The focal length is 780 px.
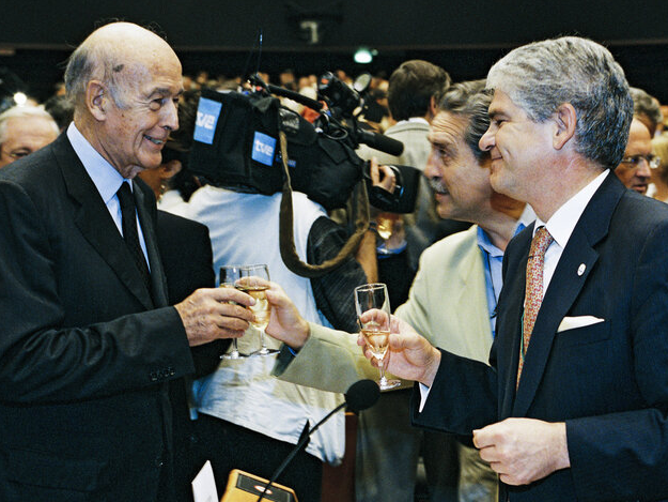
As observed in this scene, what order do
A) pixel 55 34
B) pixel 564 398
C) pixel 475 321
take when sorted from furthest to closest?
pixel 55 34, pixel 475 321, pixel 564 398

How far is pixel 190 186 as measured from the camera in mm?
3186

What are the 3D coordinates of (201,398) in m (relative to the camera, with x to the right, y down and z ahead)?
(-0.42, 0.47, 2.51)

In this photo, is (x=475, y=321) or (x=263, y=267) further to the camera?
(x=475, y=321)

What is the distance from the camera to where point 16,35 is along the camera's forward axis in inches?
489

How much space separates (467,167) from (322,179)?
46cm

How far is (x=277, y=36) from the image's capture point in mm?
12580

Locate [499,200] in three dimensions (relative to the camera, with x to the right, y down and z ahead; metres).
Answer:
(0.50, -0.15, 2.37)

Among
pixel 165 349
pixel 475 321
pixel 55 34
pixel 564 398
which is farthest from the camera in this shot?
pixel 55 34

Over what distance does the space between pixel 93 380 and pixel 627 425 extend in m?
1.06

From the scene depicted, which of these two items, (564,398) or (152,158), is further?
(152,158)

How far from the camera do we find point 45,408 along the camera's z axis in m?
1.72

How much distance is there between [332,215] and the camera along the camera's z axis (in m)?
2.92

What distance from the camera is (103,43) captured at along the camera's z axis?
1.92m

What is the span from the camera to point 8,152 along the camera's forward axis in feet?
11.2

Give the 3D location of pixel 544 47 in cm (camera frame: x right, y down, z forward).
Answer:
(43, -42, 160)

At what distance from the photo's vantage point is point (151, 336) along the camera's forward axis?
1698mm

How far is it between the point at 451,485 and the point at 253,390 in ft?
2.64

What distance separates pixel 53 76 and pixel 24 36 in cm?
82

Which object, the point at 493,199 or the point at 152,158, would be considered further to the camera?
the point at 493,199

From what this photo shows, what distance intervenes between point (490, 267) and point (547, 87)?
2.74 ft

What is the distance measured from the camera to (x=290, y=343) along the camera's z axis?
208 cm

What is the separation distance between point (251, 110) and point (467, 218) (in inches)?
29.3
